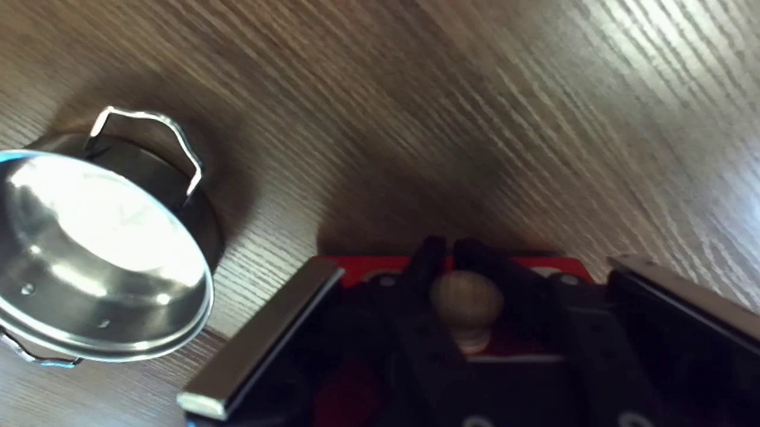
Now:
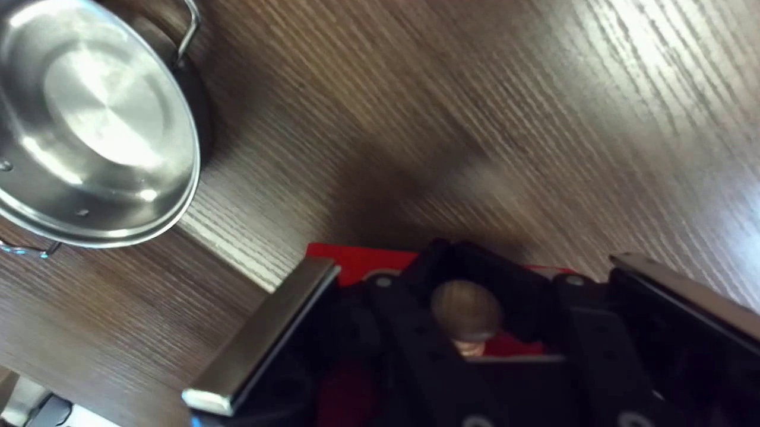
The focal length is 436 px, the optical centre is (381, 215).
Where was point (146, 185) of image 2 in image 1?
[159, 288]
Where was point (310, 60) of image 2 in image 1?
[308, 178]
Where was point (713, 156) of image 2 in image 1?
[703, 238]
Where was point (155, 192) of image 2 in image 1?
[169, 295]
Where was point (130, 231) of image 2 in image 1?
[152, 343]
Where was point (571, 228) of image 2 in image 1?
hidden
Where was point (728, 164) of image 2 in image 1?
[717, 245]
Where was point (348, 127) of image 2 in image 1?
[349, 232]
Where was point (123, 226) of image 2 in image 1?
[144, 337]
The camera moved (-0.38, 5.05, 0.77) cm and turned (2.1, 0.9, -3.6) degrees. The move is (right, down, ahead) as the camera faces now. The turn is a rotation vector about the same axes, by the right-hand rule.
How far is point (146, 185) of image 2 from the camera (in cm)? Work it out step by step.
Match in image 1: (159, 288)
Lens distortion: small
Corrected for the turn = (159, 288) rotated by (-2.1, -0.9, 3.6) degrees = (144, 291)
Disparity in y = 291 - 185 = 106 px
Pixels from centre = 291 - 215 = 76 px
Depth = (focal length * move down - pixels from centre * move ahead) / disparity = (436 * 5.05 - 76 * 0.77) / 106 = (2201.8 - 58.52) / 106 = 2143.28 / 106 = 20.2 cm
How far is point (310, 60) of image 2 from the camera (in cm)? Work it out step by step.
Match in image 1: (308, 178)
Lens distortion: small
Corrected for the turn = (308, 178) rotated by (-2.1, -0.9, 3.6) degrees = (303, 189)
Disparity in y = 189 - 60 = 129 px
Pixels from centre = 189 - 215 = -26 px
Depth = (focal length * move down - pixels from centre * move ahead) / disparity = (436 * 5.05 - (-26) * 0.77) / 129 = (2201.8 - (-20.02)) / 129 = 2221.82 / 129 = 17.2 cm
